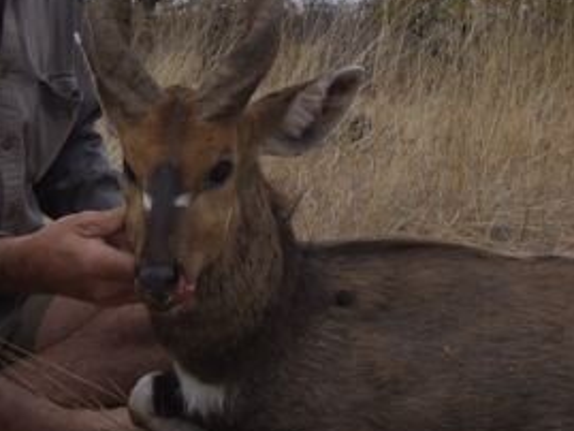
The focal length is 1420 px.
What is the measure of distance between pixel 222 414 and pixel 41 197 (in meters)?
1.30

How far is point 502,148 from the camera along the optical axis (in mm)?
7132

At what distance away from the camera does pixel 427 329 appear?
3.93m

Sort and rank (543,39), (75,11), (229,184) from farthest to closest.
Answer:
(543,39) > (75,11) > (229,184)

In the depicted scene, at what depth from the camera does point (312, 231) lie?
19.8ft

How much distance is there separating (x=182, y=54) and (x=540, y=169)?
231 cm

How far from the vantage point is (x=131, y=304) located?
4.14m

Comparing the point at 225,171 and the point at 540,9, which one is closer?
the point at 225,171

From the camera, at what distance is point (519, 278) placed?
414 centimetres

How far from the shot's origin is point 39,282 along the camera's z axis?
3702mm

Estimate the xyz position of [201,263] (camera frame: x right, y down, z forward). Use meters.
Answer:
(-0.22, 0.12, 3.62)

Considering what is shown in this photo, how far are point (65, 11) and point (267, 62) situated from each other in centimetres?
111

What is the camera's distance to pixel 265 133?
395 cm

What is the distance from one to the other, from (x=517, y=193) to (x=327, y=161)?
0.93m

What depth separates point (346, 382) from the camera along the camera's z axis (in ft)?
12.4

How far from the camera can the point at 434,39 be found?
8.71m

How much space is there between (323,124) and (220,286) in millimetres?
574

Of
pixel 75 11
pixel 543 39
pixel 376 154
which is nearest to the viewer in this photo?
pixel 75 11

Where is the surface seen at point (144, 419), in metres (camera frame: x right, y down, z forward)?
(-0.40, 0.57, 4.01)

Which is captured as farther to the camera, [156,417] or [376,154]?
[376,154]

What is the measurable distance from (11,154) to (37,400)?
0.74 meters

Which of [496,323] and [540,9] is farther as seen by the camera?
[540,9]

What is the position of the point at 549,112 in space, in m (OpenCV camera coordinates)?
(1.41, -0.56, 7.58)
